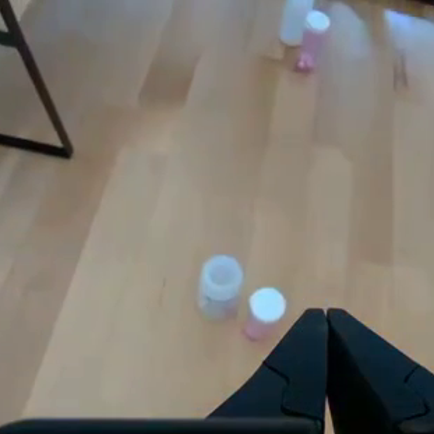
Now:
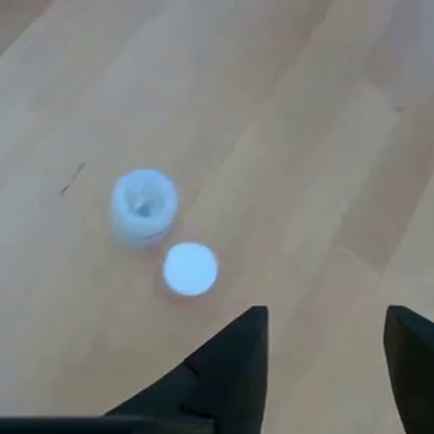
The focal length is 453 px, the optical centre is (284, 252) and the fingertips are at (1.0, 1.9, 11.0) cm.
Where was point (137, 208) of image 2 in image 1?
[220, 281]
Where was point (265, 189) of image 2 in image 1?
[287, 240]
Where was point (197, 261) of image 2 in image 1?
[270, 298]
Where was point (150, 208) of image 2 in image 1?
[227, 278]
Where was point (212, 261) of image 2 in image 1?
[279, 295]
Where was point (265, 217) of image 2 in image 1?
[296, 257]
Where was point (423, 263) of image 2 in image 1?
[416, 248]
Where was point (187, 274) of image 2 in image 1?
[268, 308]
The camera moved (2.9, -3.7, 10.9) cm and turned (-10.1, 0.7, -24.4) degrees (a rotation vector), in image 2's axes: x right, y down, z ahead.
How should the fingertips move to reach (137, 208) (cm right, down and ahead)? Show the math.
In image 1: (220, 281)
Lens distortion: small
With the camera's turn undone = (220, 281) rotated by (10.1, -0.7, 24.4) degrees = (224, 173)
Disparity in x = 224 − 137 = 87 px
Pixels from centre = 224 − 284 = -60 px
Depth = (focal length × move right − pixels from centre × move ahead) ÷ disparity = (453 × 2.9 − (-60) × 10.9) ÷ 87 = (1313.7 − (-654)) ÷ 87 = 1967.7 ÷ 87 = 22.6 cm
Right of the camera = (x − centre x) × depth ÷ focal length = (137 − 284) × 22.6 ÷ 453 = -7.3 cm
Down from the camera = (y − centre y) × depth ÷ focal length = (208 − 252) × 22.6 ÷ 453 = -2.2 cm
Offset = (right, down, depth) − fingertips = (-7.3, -2.2, 22.6) − (1.0, 1.9, 11.0) = (-8.3, -4.1, 11.6) cm
Would the fingertips close on that exact spot? no
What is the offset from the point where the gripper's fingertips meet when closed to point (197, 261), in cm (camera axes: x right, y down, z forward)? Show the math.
In image 1: (270, 298)
Lens distortion: small
With the camera's turn undone = (270, 298) rotated by (10.1, -0.7, 24.4) degrees = (264, 209)
Disparity in x = 264 − 197 = 67 px
Pixels from centre = 264 − 284 = -20 px
Depth = (focal length × move right − pixels from centre × move ahead) ÷ disparity = (453 × 2.9 − (-20) × 10.9) ÷ 67 = (1313.7 − (-218)) ÷ 67 = 1531.7 ÷ 67 = 22.9 cm
Right of the camera = (x − centre x) × depth ÷ focal length = (197 − 284) × 22.9 ÷ 453 = -4.4 cm
Down from the camera = (y − centre y) × depth ÷ focal length = (261 − 252) × 22.9 ÷ 453 = 0.5 cm
Offset = (right, down, depth) − fingertips = (-4.4, 0.5, 22.9) − (1.0, 1.9, 11.0) = (-5.4, -1.4, 11.9) cm
Would the fingertips close on that exact spot? no
